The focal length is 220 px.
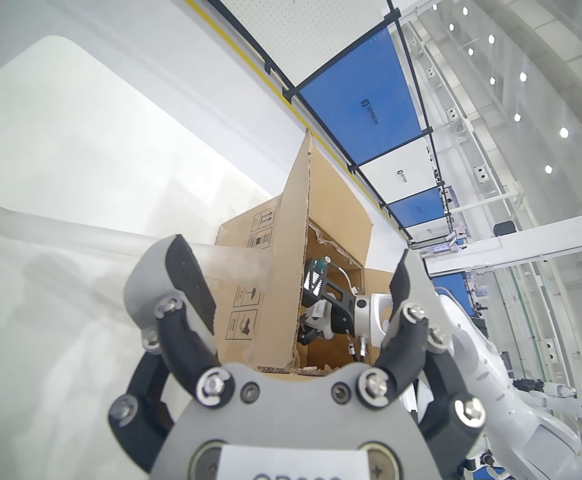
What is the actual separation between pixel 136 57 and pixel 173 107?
271 mm

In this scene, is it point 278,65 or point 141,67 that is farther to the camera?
point 278,65

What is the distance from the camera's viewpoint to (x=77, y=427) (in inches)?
7.76

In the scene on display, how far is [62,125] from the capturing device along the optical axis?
256 millimetres

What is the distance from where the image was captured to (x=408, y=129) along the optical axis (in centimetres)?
259.4

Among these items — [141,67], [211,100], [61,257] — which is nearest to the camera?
[61,257]

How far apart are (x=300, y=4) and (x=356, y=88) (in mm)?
880

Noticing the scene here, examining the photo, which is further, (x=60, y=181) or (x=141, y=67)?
(x=141, y=67)

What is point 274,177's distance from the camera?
5.311 feet

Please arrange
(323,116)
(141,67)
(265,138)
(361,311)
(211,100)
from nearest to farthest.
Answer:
1. (361,311)
2. (141,67)
3. (211,100)
4. (265,138)
5. (323,116)

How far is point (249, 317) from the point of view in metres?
0.24

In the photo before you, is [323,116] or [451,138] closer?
[323,116]

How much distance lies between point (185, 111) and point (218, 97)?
34.7 cm

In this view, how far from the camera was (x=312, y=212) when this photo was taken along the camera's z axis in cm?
38.3

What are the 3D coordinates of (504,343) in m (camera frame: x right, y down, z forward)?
(6.324, 3.188, 6.147)

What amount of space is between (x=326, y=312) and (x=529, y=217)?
27.745 ft

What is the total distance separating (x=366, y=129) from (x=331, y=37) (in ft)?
3.53

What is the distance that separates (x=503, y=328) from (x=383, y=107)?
25.763ft

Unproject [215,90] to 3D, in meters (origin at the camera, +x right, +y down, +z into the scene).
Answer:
(-0.530, -0.971, 1.370)

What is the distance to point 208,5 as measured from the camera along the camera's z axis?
1536 millimetres

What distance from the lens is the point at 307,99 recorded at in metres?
2.24

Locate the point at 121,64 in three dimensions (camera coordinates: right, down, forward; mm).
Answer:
(-796, -792, 905)

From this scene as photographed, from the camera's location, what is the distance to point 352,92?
218.3 cm
